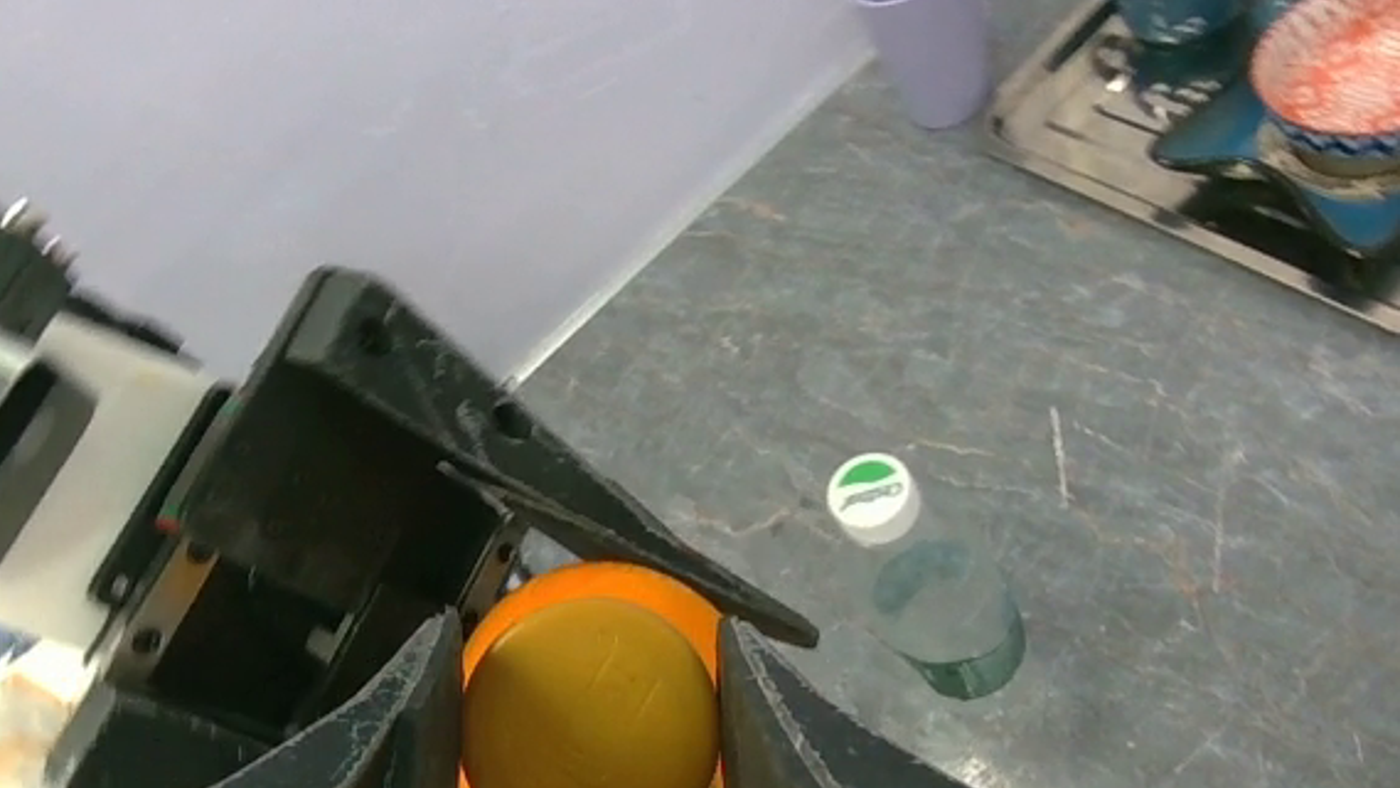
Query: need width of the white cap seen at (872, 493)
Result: About 31 millimeters across.
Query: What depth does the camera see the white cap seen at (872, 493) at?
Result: Looks like 360 millimeters.
